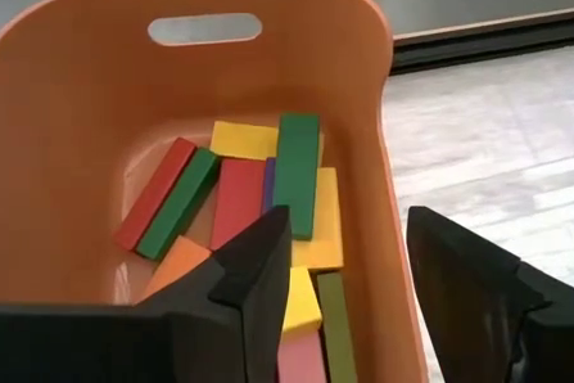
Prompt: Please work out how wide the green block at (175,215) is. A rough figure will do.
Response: 0.02 m.

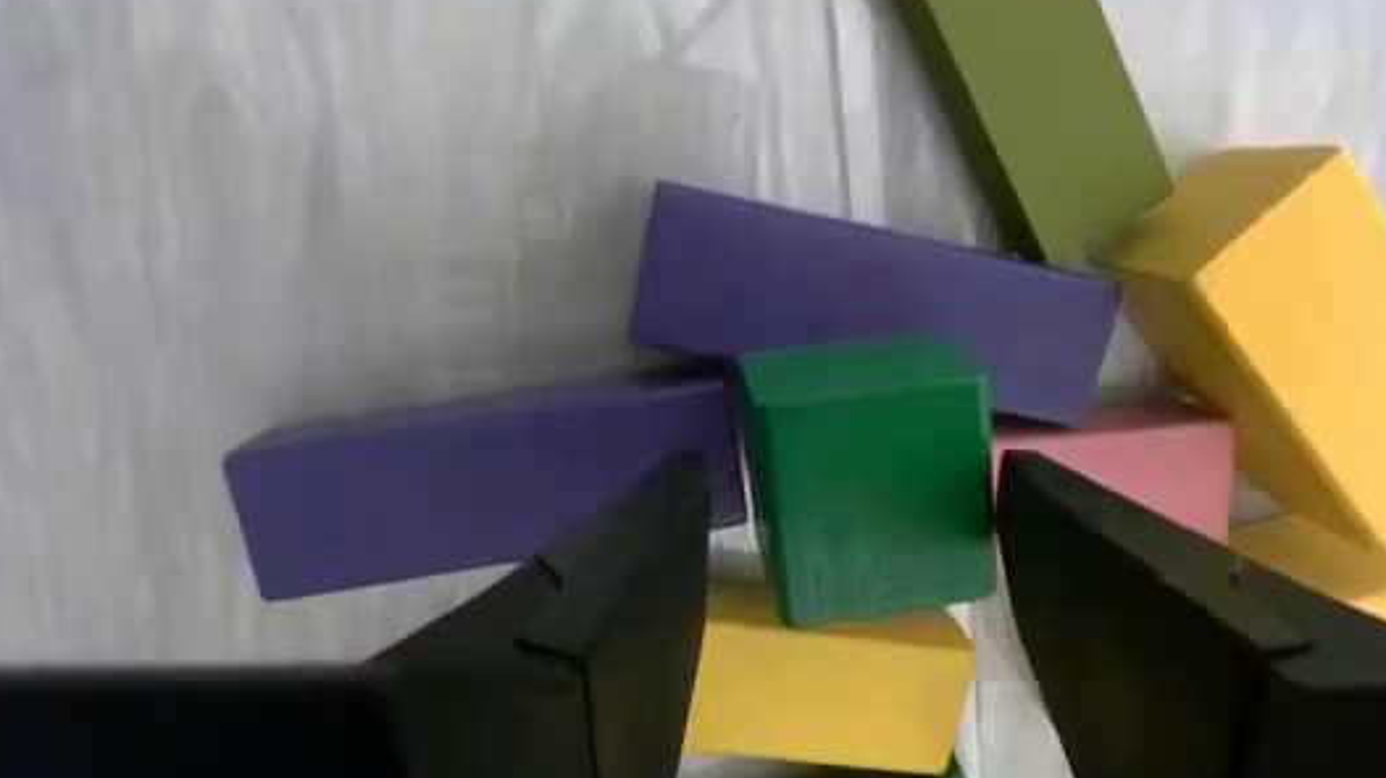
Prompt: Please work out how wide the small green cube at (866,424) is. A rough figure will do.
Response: 0.03 m.

